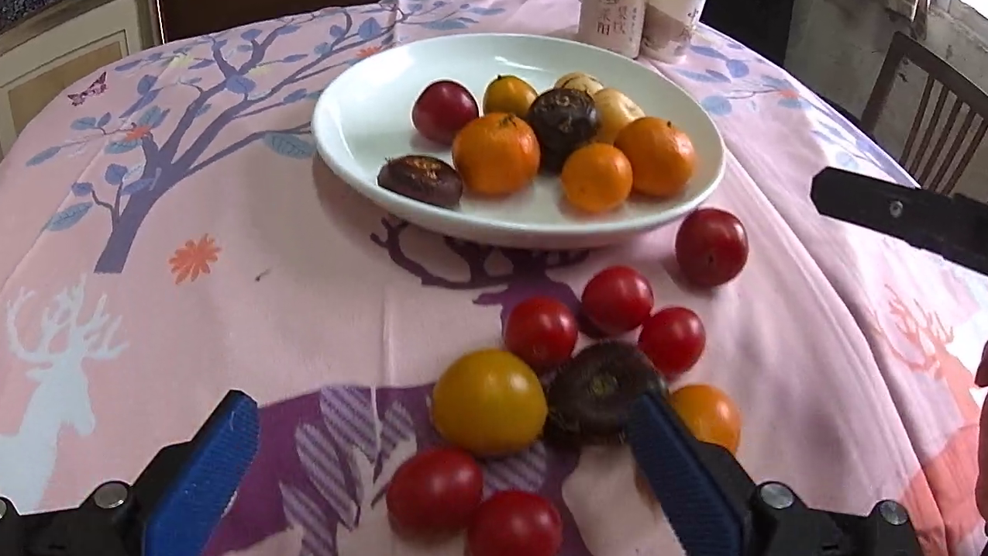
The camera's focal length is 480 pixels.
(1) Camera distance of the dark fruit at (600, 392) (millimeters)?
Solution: 152 millimeters
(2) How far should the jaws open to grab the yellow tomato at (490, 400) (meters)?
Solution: 0.038 meters
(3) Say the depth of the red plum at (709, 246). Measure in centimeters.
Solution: 20.0 centimeters
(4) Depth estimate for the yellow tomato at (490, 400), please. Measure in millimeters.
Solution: 146 millimeters
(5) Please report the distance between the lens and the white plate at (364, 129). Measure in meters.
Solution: 0.294 meters
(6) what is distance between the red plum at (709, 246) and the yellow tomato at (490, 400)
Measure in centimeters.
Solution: 13.3 centimeters
